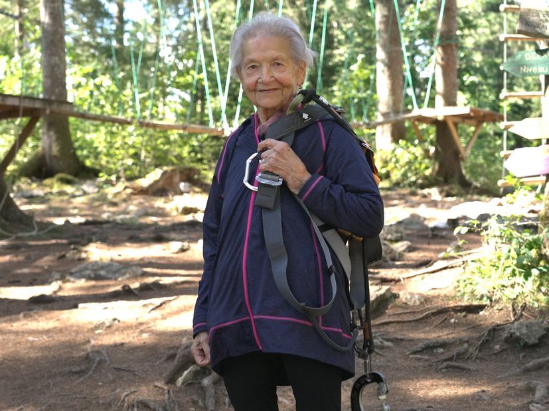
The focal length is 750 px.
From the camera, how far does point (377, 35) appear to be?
13349mm

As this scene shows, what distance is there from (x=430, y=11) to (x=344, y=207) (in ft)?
54.6

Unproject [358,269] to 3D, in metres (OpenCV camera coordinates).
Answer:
(0.21, 0.16, 1.85)

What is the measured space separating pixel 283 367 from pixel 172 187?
10.9 meters

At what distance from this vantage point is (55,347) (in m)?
4.43

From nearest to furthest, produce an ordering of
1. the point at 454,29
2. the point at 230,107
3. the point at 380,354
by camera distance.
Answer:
the point at 380,354, the point at 454,29, the point at 230,107

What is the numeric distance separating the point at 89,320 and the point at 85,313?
200 millimetres

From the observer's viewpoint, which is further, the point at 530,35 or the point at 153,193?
the point at 153,193

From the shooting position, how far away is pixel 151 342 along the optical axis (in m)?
4.38

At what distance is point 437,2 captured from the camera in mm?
13111

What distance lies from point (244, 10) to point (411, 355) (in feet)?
46.4

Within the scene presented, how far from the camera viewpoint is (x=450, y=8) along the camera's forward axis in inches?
463

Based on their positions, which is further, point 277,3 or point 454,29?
point 277,3

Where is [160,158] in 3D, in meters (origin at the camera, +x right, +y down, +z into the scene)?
(-2.15, -0.88, 14.06)

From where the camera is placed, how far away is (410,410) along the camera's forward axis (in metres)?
3.27

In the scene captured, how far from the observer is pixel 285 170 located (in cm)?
175

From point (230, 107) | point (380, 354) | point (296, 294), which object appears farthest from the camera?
point (230, 107)

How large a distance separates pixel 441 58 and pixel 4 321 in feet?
29.5

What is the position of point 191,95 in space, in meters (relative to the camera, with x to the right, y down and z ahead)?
(-1.48, -1.96, 13.34)

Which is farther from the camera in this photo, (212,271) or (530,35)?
(530,35)

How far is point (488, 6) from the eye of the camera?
22.9m

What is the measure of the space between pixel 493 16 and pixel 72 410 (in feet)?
71.6

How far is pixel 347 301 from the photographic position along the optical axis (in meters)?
1.80
